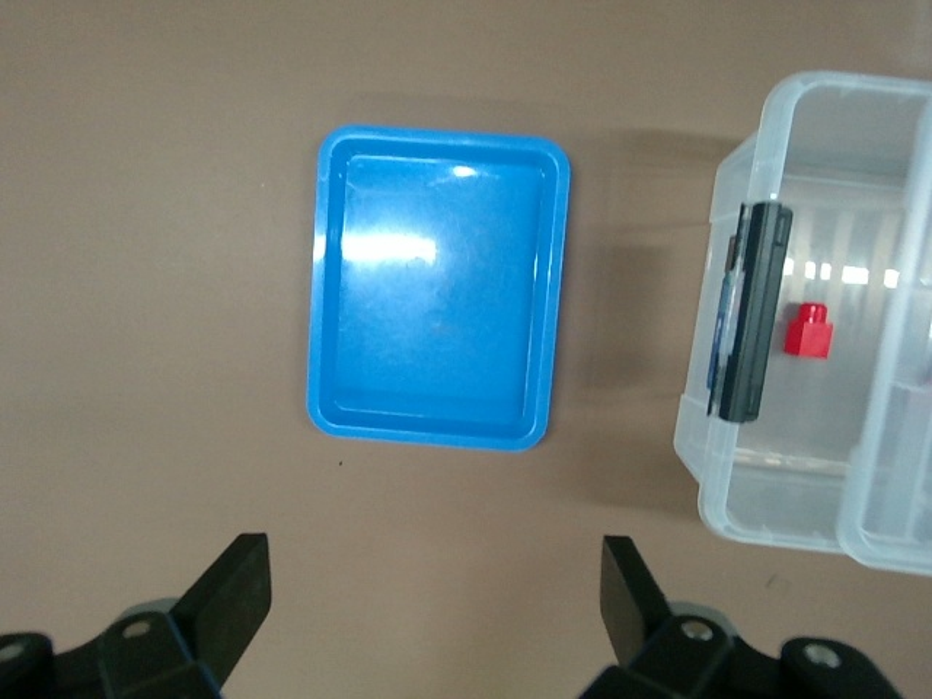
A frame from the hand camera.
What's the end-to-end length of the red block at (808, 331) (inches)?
roughly 2.4 in
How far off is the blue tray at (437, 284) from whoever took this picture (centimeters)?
roughly 62.6 cm
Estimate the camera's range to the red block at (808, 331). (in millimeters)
roughly 588 mm
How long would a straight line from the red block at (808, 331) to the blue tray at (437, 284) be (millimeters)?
roughly 397 mm
